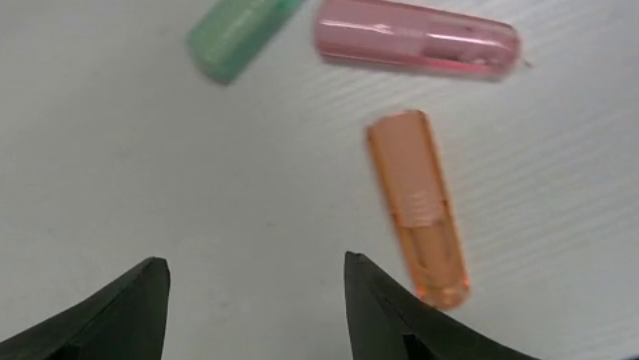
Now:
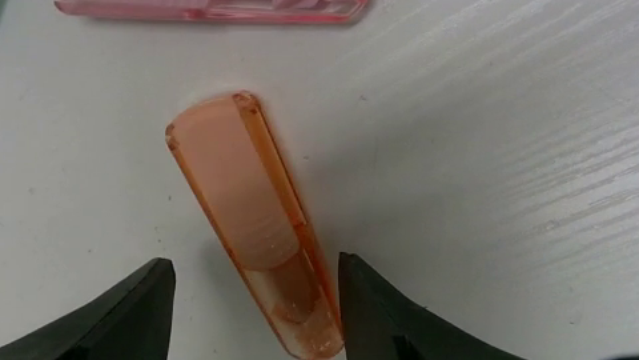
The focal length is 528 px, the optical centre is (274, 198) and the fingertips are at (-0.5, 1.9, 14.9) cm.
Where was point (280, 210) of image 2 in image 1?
[434, 189]
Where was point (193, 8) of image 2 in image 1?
[406, 56]
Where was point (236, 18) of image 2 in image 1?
[429, 65]
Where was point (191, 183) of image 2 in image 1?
[381, 161]
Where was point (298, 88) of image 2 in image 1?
[456, 115]
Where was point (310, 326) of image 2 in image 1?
[442, 276]
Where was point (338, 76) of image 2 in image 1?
[483, 110]
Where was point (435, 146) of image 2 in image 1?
[542, 159]
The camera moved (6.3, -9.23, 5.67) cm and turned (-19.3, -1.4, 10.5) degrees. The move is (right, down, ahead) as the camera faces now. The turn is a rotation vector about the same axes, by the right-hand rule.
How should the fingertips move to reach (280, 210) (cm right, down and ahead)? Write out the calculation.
Match in image 1: (434, 189)
Lens distortion: small
With the camera's turn undone = (434, 189) rotated by (19.3, 1.4, -10.5) degrees = (439, -31)
Parallax in y = -31 - 210 = -241 px
Pixels from centre = -31 - 198 = -229 px
Depth = (focal length * move down - pixels from centre * move ahead) / parallax = (528 * (-9.23) - (-229) * 5.67) / (-241) = (-4873.44 - (-1298.43)) / (-241) = -3575.01 / (-241) = 14.8 cm
Right of the camera = (x - centre x) * depth / focal length = (280 - 274) * 14.8 / 528 = 0.2 cm
Down from the camera = (y - centre y) * depth / focal length = (210 - 198) * 14.8 / 528 = 0.3 cm
Offset = (right, down, depth) - fingertips = (0.2, 0.3, 14.8) - (-0.5, 1.9, 14.9) = (0.7, -1.6, -0.1) cm
Between the fingers? maybe
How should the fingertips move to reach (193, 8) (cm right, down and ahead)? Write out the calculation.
Match in image 1: (406, 56)
Lens distortion: small
With the camera's turn undone = (406, 56) rotated by (19.3, 1.4, -10.5) degrees = (393, -193)
Parallax in y = -193 - 8 = -201 px
Pixels from centre = -193 - 198 = -391 px
Depth = (focal length * move down - pixels from centre * move ahead) / parallax = (528 * (-9.23) - (-391) * 5.67) / (-201) = (-4873.44 - (-2216.97)) / (-201) = -2656.47 / (-201) = 13.2 cm
Right of the camera = (x - centre x) * depth / focal length = (193 - 274) * 13.2 / 528 = -2.0 cm
Down from the camera = (y - centre y) * depth / focal length = (8 - 198) * 13.2 / 528 = -4.8 cm
Offset = (right, down, depth) - fingertips = (-2.0, -4.8, 13.2) - (-0.5, 1.9, 14.9) = (-1.5, -6.7, -1.7) cm
Between the fingers? no
